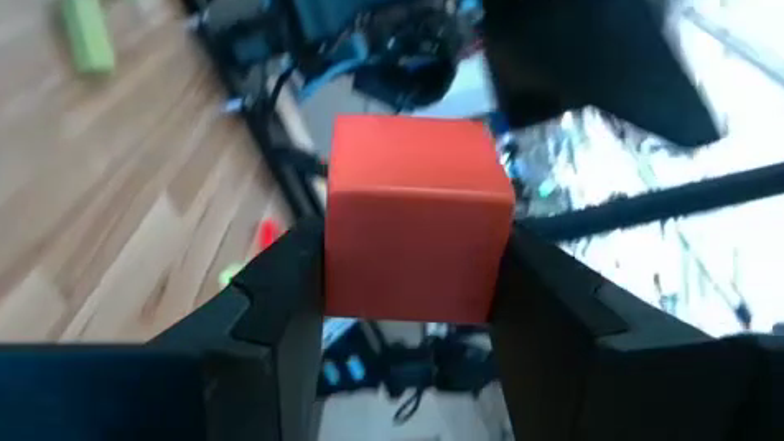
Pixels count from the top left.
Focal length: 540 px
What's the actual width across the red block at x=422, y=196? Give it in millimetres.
30

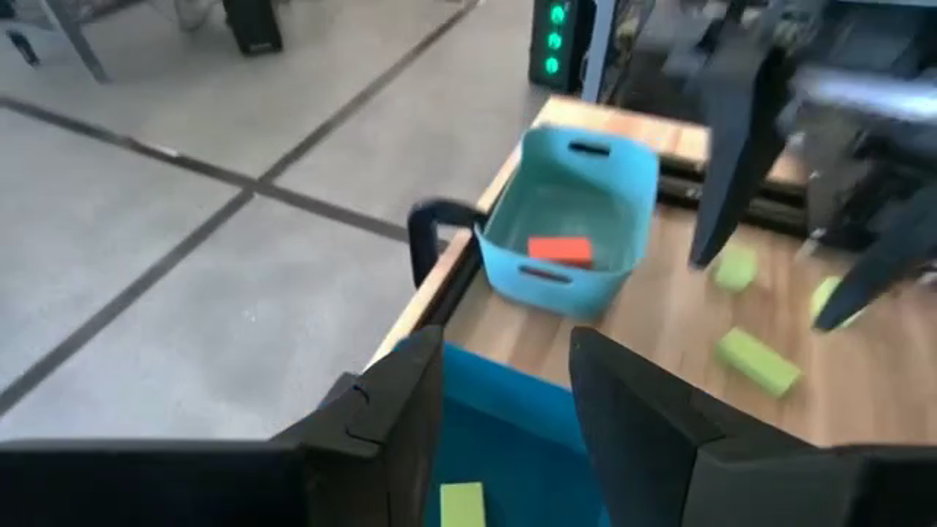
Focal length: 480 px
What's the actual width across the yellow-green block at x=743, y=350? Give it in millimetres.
31

